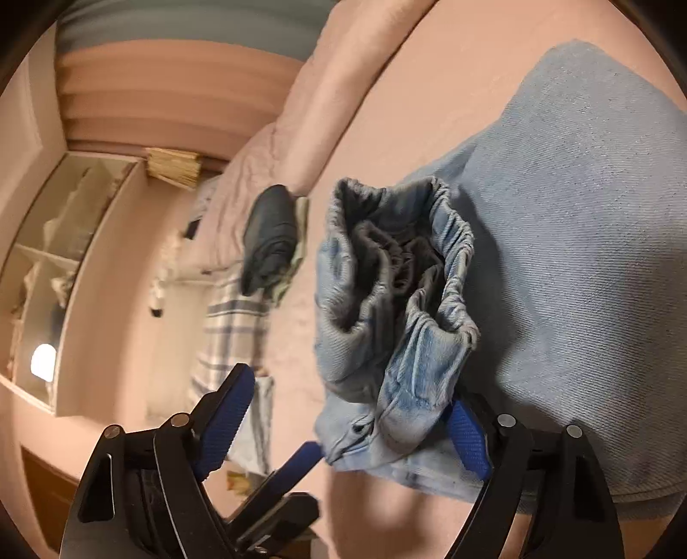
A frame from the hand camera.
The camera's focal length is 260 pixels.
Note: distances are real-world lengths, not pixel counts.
* **Distance (the spot at pixel (548, 222), the spot at pixel (186, 224)):** 1.86 meters.
* **the spot at pixel (258, 239) compared to the spot at pixel (553, 403), nearer:** The spot at pixel (553, 403).
* **the spot at pixel (548, 222) compared to the spot at pixel (135, 223), nearer:** The spot at pixel (548, 222).
* **spatial distance the spot at pixel (133, 169) to the spot at pixel (135, 223):** 0.39 meters.
